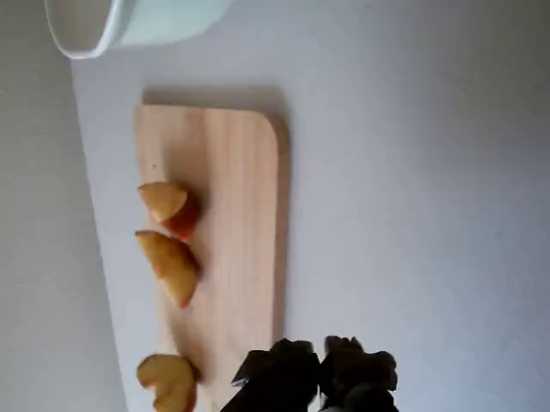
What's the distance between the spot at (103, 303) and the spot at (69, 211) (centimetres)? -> around 13.5 cm
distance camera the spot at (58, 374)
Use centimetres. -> around 40.2 cm
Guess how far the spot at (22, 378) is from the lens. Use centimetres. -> around 37.9 cm
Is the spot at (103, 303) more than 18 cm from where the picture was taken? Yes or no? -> yes
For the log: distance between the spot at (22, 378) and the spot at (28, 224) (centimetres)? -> around 20.0 cm
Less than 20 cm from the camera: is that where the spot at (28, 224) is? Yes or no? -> no
